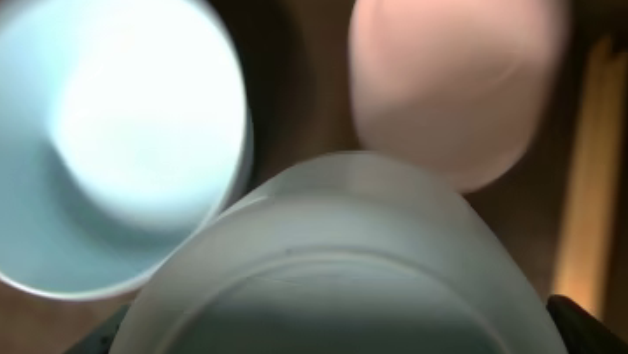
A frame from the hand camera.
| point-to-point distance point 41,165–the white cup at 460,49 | 8 in |
